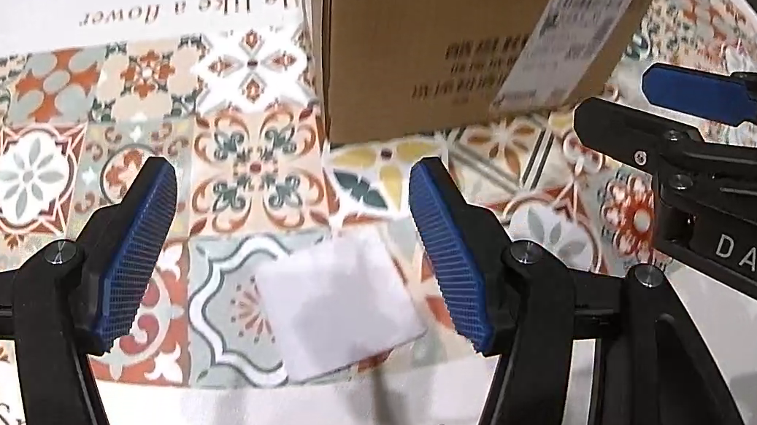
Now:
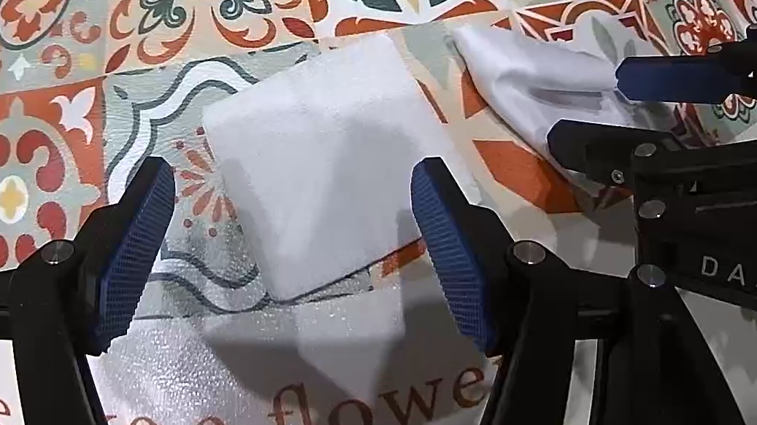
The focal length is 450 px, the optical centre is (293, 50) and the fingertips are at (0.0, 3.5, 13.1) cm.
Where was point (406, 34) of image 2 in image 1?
[389, 226]
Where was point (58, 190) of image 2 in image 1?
[155, 307]
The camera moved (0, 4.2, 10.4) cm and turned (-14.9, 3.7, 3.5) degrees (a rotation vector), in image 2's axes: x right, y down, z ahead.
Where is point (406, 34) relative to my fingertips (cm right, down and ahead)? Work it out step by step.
Match in image 1: (389, 226)
Lens distortion: too large to triangulate
Depth by eye: about 18.2 cm
Right of the camera = (x - centre x) * depth / focal length = (406 - 293) * 18.2 / 450 = 4.6 cm
Down from the camera = (y - centre y) * depth / focal length = (34 - 50) * 18.2 / 450 = -0.6 cm
From the fingertips = (right, down, depth) - fingertips = (4.6, -0.6, 18.2) - (0.0, 3.5, 13.1) = (4.6, -4.1, 5.1) cm
Between the fingers? no
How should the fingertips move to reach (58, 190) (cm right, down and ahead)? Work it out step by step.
Match in image 1: (155, 307)
Lens distortion: large, but it mostly cancels out here
With the camera's turn undone = (155, 307) rotated by (14.9, -3.7, -3.5) degrees = (150, 180)
Shift in x = 150 - 58 = 92 px
Pixels from centre = 150 - 293 = -143 px
Depth = (focal length * move right - pixels from centre * move ahead) / shift = (450 * 0 - (-143) * 10.4) / 92 = (0 - (-1487.2)) / 92 = 1487.2 / 92 = 16.2 cm
Right of the camera: about -9.7 cm
Down from the camera: about 5.8 cm
From the fingertips = (right, down, depth) - fingertips = (-9.7, 5.8, 16.2) - (0.0, 3.5, 13.1) = (-9.7, 2.3, 3.1) cm
Between the fingers? no
